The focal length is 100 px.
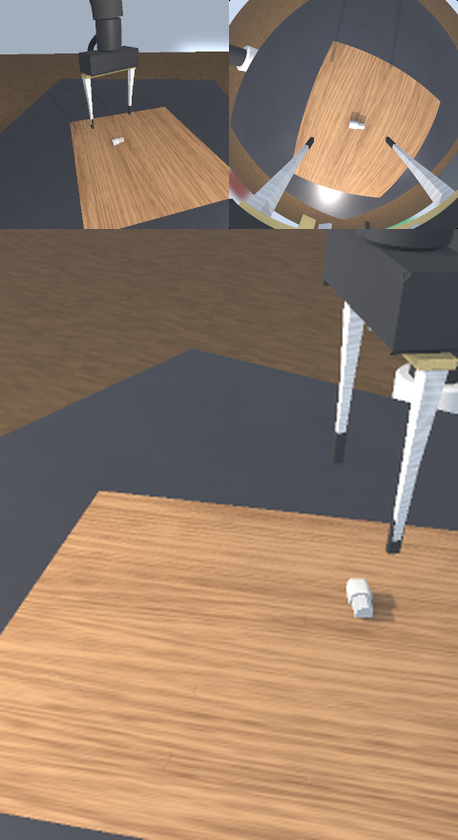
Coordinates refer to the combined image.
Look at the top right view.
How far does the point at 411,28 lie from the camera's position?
15.8 centimetres

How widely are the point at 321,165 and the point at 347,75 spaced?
9.27 inches

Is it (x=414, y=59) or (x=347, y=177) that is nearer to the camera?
(x=414, y=59)

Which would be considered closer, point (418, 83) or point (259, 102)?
point (418, 83)

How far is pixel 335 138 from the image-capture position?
225mm

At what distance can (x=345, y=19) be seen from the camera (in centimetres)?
16.7

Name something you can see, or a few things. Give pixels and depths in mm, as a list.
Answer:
- plug (356,125): 203 mm

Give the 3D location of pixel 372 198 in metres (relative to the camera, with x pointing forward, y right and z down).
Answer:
(0.271, 0.108, 0.316)

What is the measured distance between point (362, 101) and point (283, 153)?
0.263 metres

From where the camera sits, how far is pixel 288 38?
18.0cm

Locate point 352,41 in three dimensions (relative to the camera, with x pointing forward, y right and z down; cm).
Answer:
(18.1, 2.1, -16.3)

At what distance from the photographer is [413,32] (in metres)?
0.161

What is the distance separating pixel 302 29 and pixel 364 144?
1.083ft

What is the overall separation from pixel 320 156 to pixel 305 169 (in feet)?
0.246

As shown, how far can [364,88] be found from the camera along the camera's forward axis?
20.0 cm

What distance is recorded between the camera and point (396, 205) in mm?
1312

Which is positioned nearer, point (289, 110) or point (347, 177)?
point (289, 110)

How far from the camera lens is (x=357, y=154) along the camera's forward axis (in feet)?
0.758
